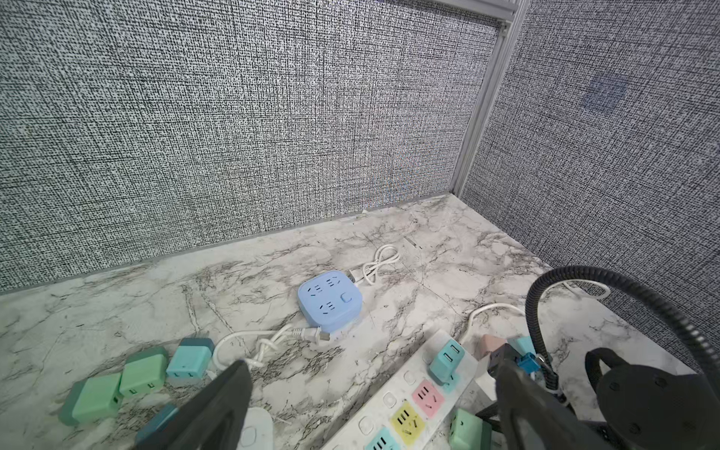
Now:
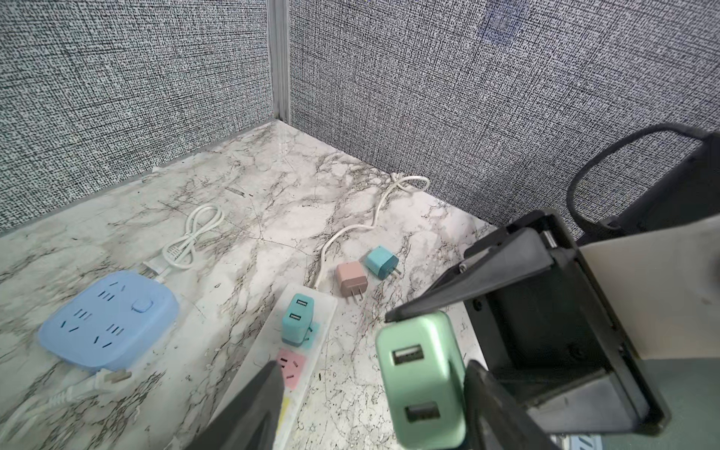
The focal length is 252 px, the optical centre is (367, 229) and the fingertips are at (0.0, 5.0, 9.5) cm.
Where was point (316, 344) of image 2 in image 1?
[454, 393]
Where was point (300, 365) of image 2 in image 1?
[438, 402]
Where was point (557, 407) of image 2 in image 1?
out of view
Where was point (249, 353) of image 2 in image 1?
[401, 369]
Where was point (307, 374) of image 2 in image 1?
[442, 414]
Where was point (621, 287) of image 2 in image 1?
out of view
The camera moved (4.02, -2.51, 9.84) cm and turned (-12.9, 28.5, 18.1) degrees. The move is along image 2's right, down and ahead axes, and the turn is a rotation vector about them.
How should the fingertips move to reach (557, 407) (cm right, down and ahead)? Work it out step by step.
Same point in image 1: out of view, so can't triangulate
Depth: about 9.3 cm
Right of the camera: about 7.0 cm
Down from the camera: about 6.2 cm
Offset = (right, down, depth) - fingertips = (7.0, 6.2, 9.3) - (0.0, 5.0, 9.5) = (7.0, 1.2, -0.2) cm
Between the fingers? no
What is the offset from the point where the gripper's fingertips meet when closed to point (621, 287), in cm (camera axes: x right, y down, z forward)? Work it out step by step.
Same point in image 1: out of view, so can't triangulate
Depth: about 11.6 cm
Right of the camera: about 11.7 cm
Down from the camera: about 2.5 cm
Offset = (right, down, depth) - fingertips = (11.7, 2.5, 11.6) - (0.0, 5.0, 9.5) = (11.7, -2.5, 2.1) cm
Between the fingers? no
